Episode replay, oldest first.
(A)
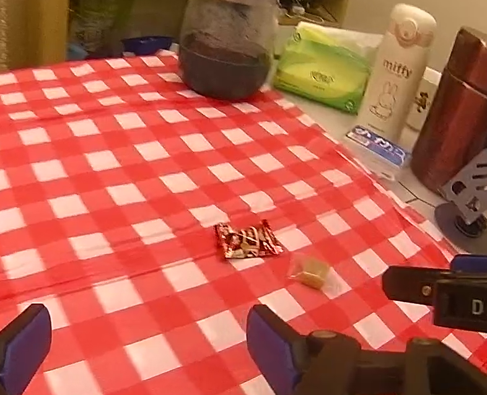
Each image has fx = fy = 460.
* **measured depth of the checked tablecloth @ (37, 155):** 42 cm
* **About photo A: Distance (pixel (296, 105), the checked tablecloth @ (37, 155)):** 38 cm
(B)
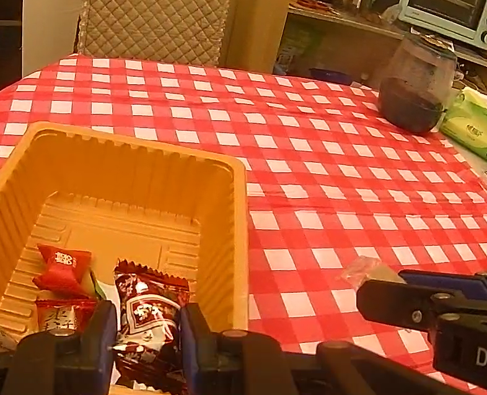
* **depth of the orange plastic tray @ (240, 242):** 37 cm
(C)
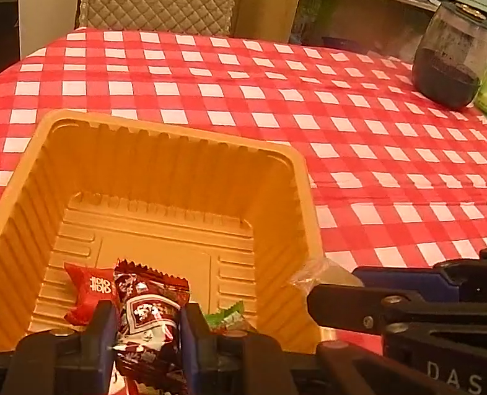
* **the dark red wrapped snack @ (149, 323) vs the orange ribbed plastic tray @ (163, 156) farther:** The orange ribbed plastic tray
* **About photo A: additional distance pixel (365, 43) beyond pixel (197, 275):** 31 cm
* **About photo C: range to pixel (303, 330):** 27 cm
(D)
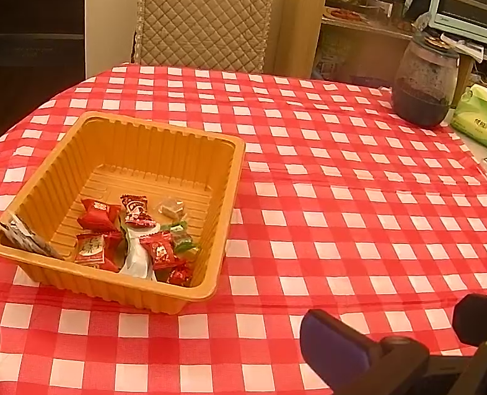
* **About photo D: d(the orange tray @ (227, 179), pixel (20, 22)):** 320 cm
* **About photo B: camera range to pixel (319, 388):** 9 cm
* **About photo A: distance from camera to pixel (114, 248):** 35 cm
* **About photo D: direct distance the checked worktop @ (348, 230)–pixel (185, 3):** 106 cm
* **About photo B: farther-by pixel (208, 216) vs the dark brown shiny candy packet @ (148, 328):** 32 cm
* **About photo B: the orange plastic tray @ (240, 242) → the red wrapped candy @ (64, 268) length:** 14 cm
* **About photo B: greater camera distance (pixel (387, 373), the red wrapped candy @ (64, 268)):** The red wrapped candy @ (64, 268)
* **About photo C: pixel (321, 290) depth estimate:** 20 cm
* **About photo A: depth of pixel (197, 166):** 47 cm
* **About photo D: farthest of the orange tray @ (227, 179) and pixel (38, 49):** Pixel (38, 49)
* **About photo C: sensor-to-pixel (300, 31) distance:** 152 cm
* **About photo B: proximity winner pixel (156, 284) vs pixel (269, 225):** Pixel (156, 284)
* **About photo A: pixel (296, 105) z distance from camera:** 66 cm
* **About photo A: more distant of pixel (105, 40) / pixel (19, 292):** Pixel (105, 40)
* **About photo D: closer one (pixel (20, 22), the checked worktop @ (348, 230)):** The checked worktop @ (348, 230)
